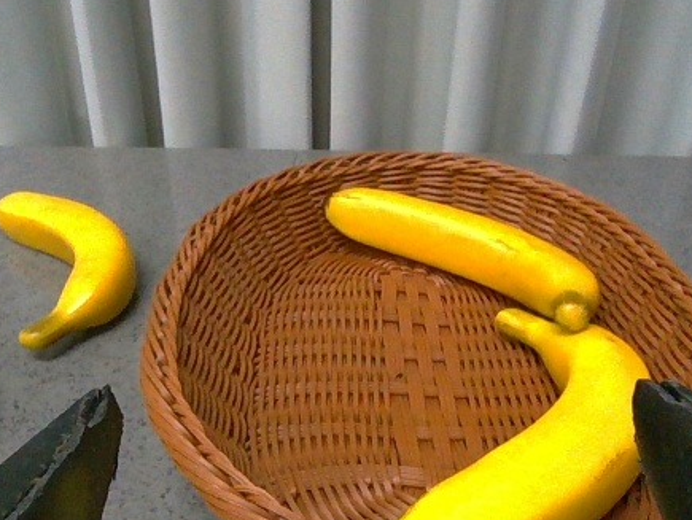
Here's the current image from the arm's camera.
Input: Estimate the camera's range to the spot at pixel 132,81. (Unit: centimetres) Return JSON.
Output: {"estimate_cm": 63.4}
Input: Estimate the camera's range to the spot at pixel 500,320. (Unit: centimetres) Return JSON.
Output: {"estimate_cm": 34.9}
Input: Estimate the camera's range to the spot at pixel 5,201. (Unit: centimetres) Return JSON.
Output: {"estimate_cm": 44.6}
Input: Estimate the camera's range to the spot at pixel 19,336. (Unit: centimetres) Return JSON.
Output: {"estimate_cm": 33.4}
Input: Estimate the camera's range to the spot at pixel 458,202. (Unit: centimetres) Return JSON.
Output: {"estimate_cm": 43.4}
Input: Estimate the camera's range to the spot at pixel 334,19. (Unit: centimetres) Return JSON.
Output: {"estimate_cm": 58.4}
